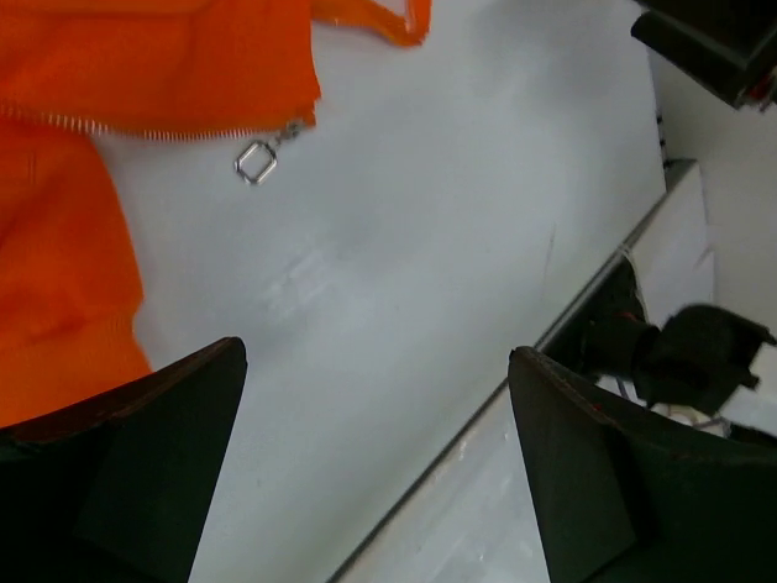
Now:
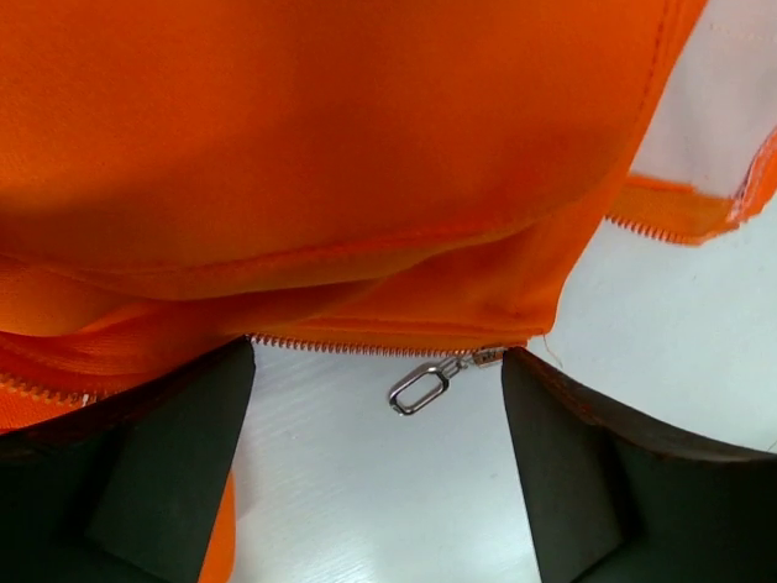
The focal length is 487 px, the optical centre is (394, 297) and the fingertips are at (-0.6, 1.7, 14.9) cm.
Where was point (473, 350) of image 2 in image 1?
[282, 121]
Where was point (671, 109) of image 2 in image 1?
out of view
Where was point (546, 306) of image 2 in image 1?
[311, 77]
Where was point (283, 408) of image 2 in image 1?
[151, 181]
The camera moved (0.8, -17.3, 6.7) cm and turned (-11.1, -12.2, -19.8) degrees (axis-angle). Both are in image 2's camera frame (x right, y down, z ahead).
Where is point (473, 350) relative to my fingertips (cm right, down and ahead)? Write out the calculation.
In image 1: (282, 121)
Lens distortion: small
Corrected for the turn = (282, 121) rotated by (11.1, 12.2, 19.8) degrees = (469, -3)
Parallax in y = -3 - 350 = -353 px
Pixels from centre = -3 - 297 = -300 px
Depth = (focal length * move down - pixels from centre * move ahead) / parallax = (487 * (-17.3) - (-300) * 6.7) / (-353) = (-8425.1 - (-2010)) / (-353) = -6415.1 / (-353) = 18.2 cm
Right of the camera = (x - centre x) * depth / focal length = (473 - 394) * 18.2 / 487 = 3.0 cm
Down from the camera = (y - centre y) * depth / focal length = (350 - 297) * 18.2 / 487 = 2.0 cm
Offset = (right, down, depth) - fingertips = (3.0, 2.0, 18.2) - (-0.6, 1.7, 14.9) = (3.6, 0.3, 3.3) cm
Between the fingers? no
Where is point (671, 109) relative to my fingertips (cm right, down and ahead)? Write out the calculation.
In image 1: out of view, so can't triangulate
Depth ~ 14.9 cm
Right of the camera = (x - centre x) * depth / focal length = (671 - 394) * 14.9 / 487 = 8.5 cm
Down from the camera = (y - centre y) * depth / focal length = (109 - 297) * 14.9 / 487 = -5.8 cm
Offset = (right, down, depth) - fingertips = (8.5, -5.8, 14.9) - (-0.6, 1.7, 14.9) = (9.1, -7.5, 0.0) cm
Between the fingers? no
